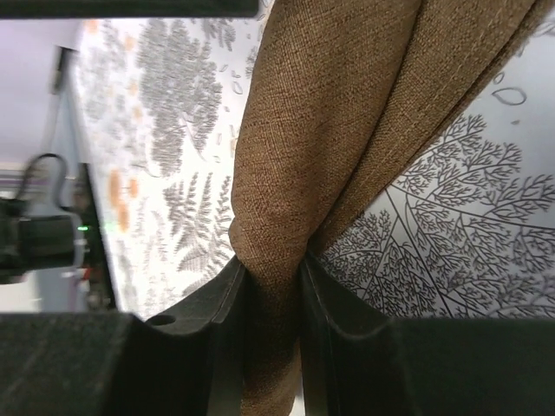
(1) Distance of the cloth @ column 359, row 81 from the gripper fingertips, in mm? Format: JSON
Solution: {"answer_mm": 78}
